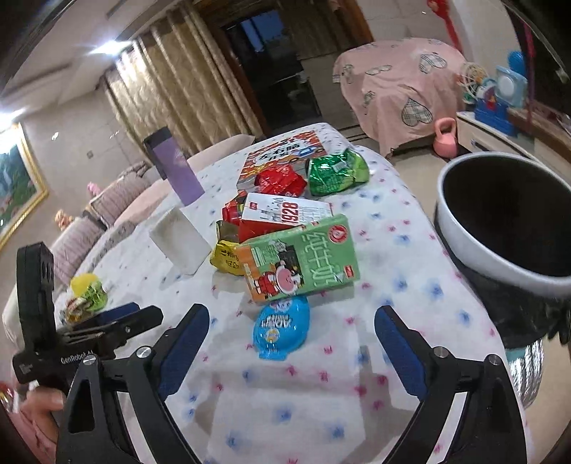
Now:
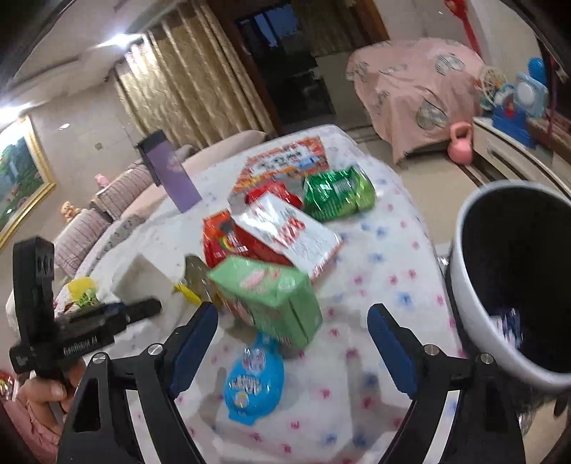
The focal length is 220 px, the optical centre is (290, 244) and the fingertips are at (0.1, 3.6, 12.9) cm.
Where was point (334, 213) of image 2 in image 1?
[336, 187]
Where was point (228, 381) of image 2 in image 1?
[258, 323]
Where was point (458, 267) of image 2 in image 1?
[443, 212]
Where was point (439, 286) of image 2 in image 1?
[430, 229]
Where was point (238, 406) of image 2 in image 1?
[270, 342]
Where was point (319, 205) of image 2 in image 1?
[323, 180]
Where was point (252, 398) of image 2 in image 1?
[282, 331]
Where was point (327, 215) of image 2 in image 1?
[329, 189]
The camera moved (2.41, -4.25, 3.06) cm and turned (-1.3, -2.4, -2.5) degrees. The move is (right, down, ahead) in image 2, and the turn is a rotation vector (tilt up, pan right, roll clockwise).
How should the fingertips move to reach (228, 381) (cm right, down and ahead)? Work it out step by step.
Same point in image 1: (258, 323)
Lens distortion: too large to triangulate
Depth by eye ≈ 13.1 cm
Right of the camera ≈ -4.4 cm
Down from the camera ≈ 9.8 cm
From the fingertips = (right, down, depth) - fingertips = (-4.4, 9.8, 13.1) - (0.1, 3.6, 12.9) = (-4.5, 6.2, 0.2) cm
Between the fingers? no
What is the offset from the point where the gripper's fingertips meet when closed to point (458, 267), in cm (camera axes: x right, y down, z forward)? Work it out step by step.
Same point in image 1: (443, 212)
Lens distortion: too large to triangulate
Depth by eye ≈ 11.5 cm
Right of the camera ≈ 11.2 cm
Down from the camera ≈ 1.5 cm
From the fingertips = (right, down, depth) - fingertips = (11.2, 1.5, 11.5) - (0.1, 3.6, 12.9) = (11.1, -2.1, -1.4) cm
Between the fingers? no
